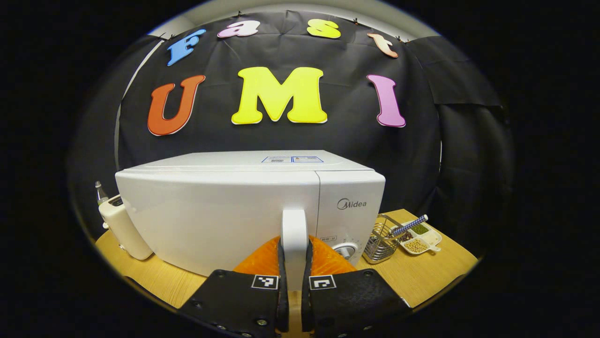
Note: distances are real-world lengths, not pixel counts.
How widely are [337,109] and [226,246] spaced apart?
0.573 meters

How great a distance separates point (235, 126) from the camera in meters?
0.478

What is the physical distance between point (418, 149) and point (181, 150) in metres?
1.017

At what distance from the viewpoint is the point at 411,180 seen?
56.2cm

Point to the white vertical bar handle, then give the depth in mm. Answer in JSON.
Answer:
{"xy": [294, 234], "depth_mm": 107}

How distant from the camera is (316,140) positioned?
52.3cm

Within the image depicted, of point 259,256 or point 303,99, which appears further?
point 303,99

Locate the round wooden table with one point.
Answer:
[422,277]

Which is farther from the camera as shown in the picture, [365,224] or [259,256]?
[365,224]

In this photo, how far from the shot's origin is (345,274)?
66 mm

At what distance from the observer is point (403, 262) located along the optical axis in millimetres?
216

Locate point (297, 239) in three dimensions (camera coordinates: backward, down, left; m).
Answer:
(-0.105, 0.060, 0.000)

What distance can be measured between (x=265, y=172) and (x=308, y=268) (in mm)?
96

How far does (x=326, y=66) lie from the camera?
48.3cm

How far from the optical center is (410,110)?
50.3 cm

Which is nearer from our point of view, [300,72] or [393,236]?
[393,236]

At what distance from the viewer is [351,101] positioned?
1.655 ft

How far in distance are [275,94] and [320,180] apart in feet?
1.635

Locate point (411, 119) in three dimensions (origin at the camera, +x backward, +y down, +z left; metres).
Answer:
(-0.511, -0.277, -0.529)
